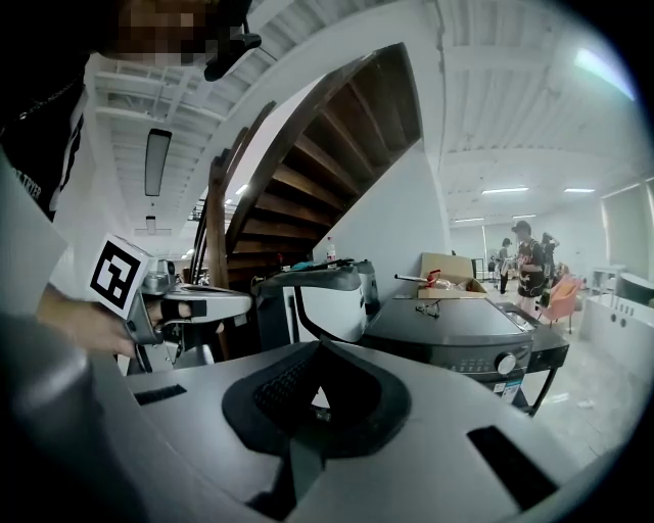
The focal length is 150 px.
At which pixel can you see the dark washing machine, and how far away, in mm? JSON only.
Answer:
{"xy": [460, 331], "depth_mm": 409}

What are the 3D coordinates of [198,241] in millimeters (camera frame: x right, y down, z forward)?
(-1679, -292, 1690)

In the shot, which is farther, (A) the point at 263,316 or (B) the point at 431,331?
(A) the point at 263,316

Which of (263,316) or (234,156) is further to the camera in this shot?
(234,156)

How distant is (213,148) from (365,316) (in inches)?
87.40

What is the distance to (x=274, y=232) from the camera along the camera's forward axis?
155.6 centimetres

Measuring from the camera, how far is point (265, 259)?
1.977 metres

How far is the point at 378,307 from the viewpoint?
165.8 centimetres

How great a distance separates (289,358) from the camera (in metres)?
0.080

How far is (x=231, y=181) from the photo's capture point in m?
1.262

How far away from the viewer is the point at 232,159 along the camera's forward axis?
1.115 m

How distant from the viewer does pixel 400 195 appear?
5.600 feet

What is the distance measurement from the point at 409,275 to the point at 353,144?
1.566 metres

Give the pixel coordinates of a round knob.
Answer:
(504, 362)

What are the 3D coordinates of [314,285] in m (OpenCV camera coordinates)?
(-0.059, 0.115, 0.793)

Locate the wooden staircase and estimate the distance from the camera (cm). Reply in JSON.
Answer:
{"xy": [338, 153], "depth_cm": 124.9}

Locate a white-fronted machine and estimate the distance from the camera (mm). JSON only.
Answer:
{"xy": [330, 304], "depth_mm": 774}

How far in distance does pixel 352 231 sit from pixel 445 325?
1.701 metres

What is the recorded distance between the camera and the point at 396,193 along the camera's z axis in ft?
5.635

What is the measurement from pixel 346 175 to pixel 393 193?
0.652 meters

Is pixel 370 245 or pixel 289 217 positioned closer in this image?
pixel 289 217
